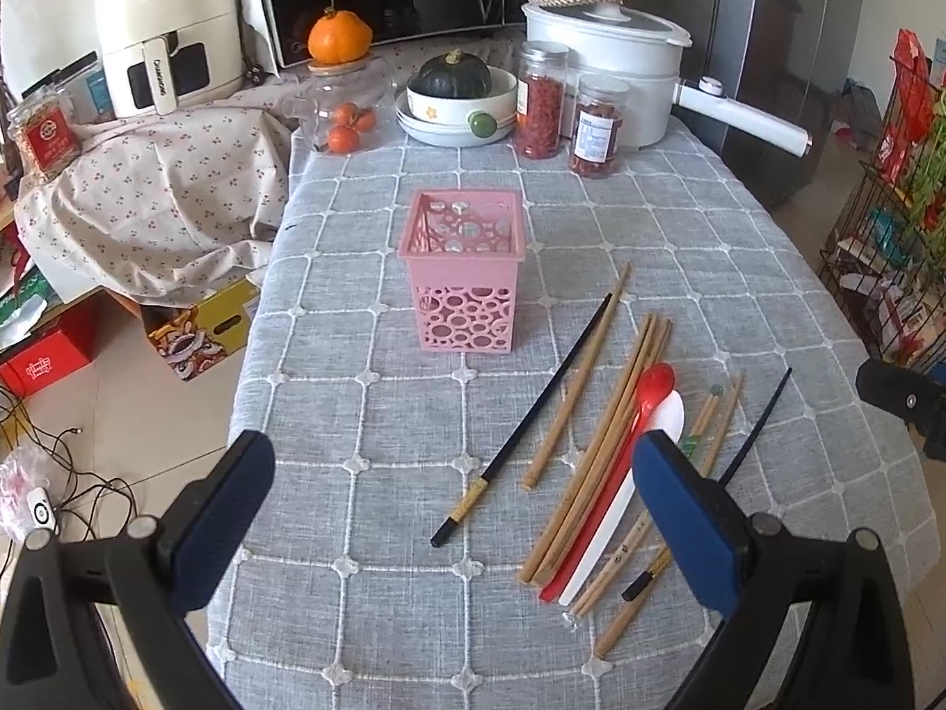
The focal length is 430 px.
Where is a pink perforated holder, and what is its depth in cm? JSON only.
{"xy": [465, 278], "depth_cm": 26.6}
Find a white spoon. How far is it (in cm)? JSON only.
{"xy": [615, 502], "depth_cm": 22.8}
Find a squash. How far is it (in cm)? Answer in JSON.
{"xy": [457, 92], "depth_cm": 48.7}
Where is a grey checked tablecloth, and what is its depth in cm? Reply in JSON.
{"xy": [344, 585], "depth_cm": 20.9}
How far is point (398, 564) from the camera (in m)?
0.219
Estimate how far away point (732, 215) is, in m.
0.427
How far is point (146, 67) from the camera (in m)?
0.388
